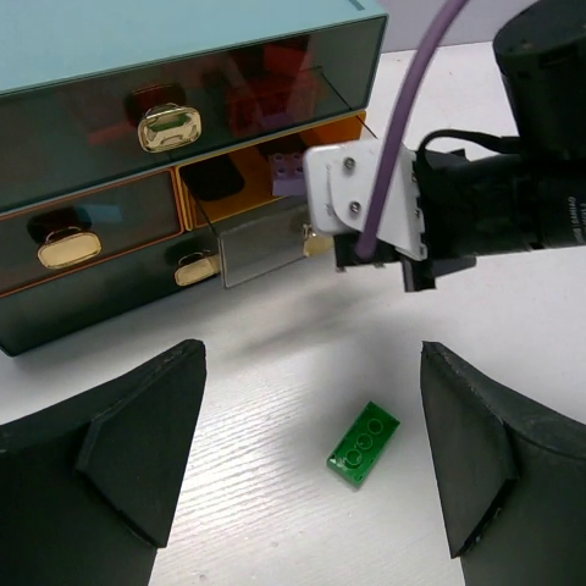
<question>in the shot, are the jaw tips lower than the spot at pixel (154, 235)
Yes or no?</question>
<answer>yes</answer>
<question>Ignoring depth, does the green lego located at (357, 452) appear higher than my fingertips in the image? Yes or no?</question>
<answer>no</answer>
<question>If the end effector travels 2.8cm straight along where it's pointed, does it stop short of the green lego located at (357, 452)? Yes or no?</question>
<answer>yes</answer>
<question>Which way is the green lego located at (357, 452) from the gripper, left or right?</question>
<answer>right</answer>
